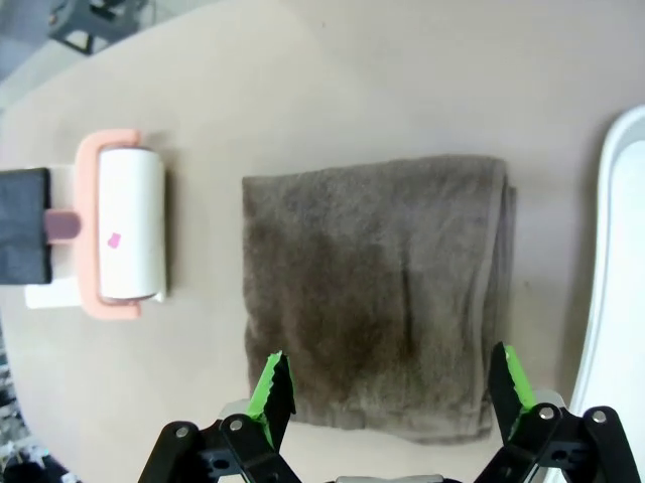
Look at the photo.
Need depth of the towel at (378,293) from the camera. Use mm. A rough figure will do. The z-distance from the camera to the towel at (378,293) is 199mm.
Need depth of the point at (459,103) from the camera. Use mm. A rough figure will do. The z-distance from the camera to the point at (459,103) is 184mm.
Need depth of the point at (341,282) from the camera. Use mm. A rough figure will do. The z-distance from the camera to the point at (341,282) is 207mm.
